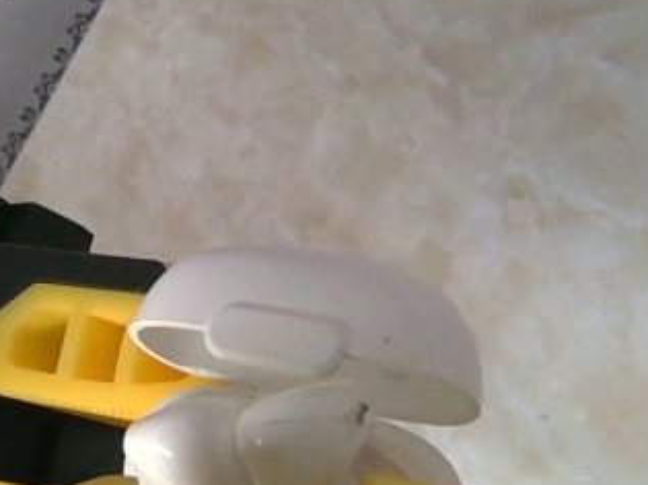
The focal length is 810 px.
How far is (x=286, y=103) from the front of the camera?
1.646 ft

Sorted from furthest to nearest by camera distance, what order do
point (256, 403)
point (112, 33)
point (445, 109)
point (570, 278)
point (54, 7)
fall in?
1. point (54, 7)
2. point (112, 33)
3. point (445, 109)
4. point (570, 278)
5. point (256, 403)

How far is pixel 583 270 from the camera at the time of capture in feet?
1.292

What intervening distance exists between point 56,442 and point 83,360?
0.037 meters

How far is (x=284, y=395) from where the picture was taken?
10.0 centimetres

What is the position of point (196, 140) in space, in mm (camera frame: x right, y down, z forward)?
(-85, -68, 534)

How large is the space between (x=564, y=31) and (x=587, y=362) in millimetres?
167

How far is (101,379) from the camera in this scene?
0.131 metres

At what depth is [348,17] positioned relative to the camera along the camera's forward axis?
492mm

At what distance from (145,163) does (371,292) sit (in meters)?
0.473

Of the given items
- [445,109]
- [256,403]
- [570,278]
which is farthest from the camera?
[445,109]

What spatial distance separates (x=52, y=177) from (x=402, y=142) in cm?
28.9

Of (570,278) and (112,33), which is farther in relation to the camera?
(112,33)

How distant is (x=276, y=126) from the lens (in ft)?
1.647

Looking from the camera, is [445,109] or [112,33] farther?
[112,33]

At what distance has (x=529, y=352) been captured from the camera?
398 millimetres

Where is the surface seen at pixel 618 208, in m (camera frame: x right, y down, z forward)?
(0.136, -0.016, 0.392)

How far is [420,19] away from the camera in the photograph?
46.7 cm

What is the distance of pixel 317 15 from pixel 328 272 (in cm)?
42.6

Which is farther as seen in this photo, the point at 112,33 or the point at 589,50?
the point at 112,33

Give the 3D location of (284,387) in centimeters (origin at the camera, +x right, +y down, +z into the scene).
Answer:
(-0.5, 1.8, 10.2)

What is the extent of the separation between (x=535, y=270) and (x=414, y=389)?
315 millimetres

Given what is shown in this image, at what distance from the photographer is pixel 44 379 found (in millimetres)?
133
